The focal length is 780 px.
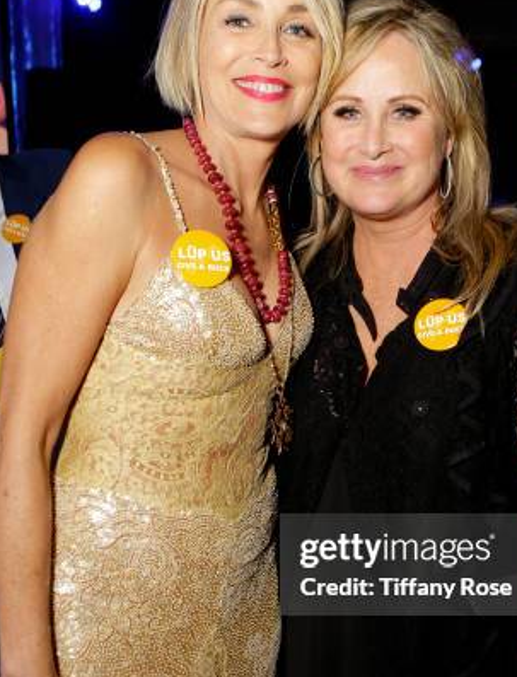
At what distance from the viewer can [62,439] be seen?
1.34 meters

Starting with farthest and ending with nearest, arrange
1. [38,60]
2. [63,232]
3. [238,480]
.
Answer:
[38,60], [238,480], [63,232]

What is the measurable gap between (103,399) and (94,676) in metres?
0.47

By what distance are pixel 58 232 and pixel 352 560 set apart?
0.86 m

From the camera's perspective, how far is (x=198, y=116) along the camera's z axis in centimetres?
155

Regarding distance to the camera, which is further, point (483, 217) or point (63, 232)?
point (483, 217)

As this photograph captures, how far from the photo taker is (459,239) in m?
1.54

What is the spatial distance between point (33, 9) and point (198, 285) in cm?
642

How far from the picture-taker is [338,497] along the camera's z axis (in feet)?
5.10

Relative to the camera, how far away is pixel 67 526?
131cm

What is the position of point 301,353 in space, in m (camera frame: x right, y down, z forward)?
(0.09, 0.03, 1.58)

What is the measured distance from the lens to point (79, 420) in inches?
51.8

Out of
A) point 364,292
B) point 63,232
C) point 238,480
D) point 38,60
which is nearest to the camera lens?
point 63,232

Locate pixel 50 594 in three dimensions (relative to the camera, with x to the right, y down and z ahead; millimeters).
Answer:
(-335, 413, 1259)

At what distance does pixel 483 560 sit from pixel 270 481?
1.48ft

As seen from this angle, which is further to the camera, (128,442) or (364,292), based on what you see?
(364,292)

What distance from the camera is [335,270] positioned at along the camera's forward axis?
1.74 metres

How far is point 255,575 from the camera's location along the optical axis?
146cm

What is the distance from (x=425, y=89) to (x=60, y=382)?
2.90ft

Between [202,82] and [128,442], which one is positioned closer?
[128,442]

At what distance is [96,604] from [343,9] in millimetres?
1171

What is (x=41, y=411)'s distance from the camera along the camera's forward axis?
121 centimetres

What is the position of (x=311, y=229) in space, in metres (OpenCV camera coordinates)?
(0.13, -0.26, 1.91)
